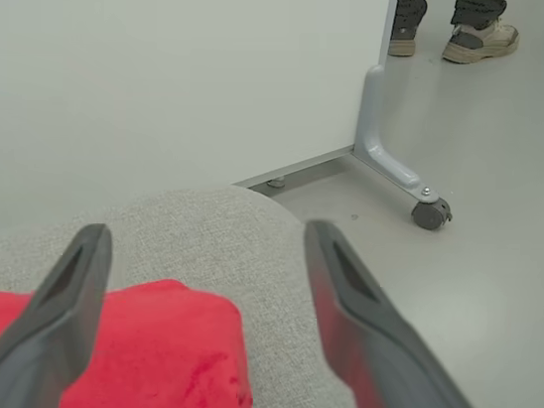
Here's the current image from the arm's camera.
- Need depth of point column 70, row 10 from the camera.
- Maybe 54.9 centimeters.
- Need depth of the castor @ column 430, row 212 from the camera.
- Maybe 87.7 centimeters.
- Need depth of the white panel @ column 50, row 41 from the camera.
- Maybe 55.3 centimeters.
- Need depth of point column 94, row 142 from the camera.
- Maybe 65.5 centimeters.
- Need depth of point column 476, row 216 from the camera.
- Maybe 92.0 centimeters.
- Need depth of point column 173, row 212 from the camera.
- Maybe 38.3 centimeters.
